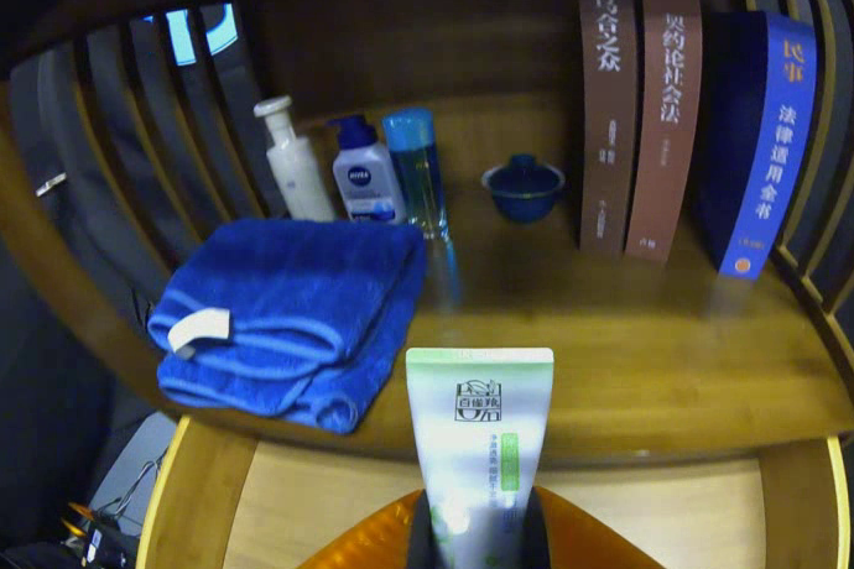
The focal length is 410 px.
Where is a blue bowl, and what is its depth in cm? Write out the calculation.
Position in the image: (525, 187)
Edges: (490, 193), (560, 193)
Span in pixels = 560 - 490 = 70 px
Physical span ≈ 6.0 cm
Distance = focal length × physical span / span in pixels = 410 × 6.0 / 70 = 35.1 cm
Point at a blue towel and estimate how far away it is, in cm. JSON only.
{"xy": [316, 283], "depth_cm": 24.2}
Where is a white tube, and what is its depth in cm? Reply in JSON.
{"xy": [475, 389], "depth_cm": 10.3}
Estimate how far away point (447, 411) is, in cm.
10.5
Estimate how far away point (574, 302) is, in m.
0.294
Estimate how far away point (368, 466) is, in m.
0.340
